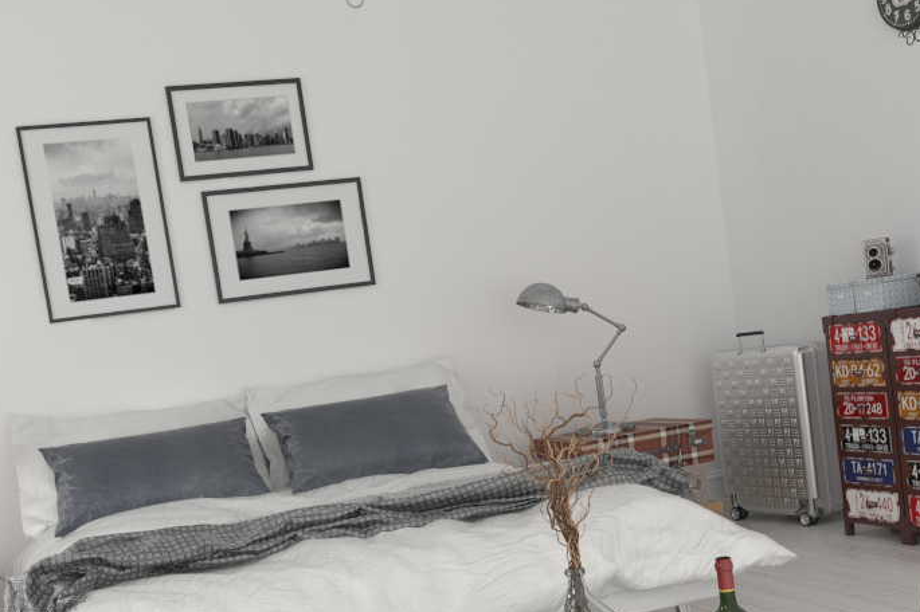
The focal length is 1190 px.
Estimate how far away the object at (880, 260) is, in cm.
480.7
